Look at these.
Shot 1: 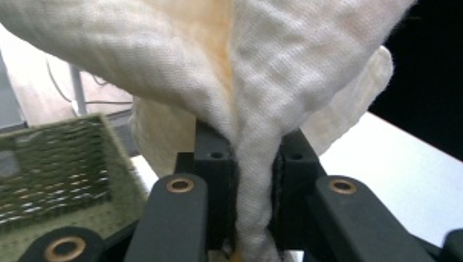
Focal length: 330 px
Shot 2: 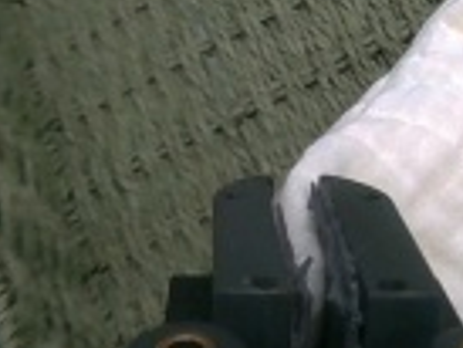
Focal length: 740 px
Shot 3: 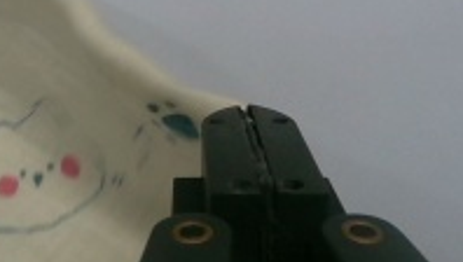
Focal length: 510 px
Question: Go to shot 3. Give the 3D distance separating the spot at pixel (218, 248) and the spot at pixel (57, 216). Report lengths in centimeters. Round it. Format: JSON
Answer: {"answer_cm": 11}

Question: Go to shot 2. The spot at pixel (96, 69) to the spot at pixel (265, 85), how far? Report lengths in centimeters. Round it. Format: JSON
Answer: {"answer_cm": 6}

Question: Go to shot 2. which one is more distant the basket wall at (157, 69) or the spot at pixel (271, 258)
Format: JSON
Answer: {"answer": "basket wall at (157, 69)"}

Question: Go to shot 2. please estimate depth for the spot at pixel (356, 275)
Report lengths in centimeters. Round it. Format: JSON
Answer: {"answer_cm": 9}

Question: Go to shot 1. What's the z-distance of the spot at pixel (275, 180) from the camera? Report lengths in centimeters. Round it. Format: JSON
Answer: {"answer_cm": 9}

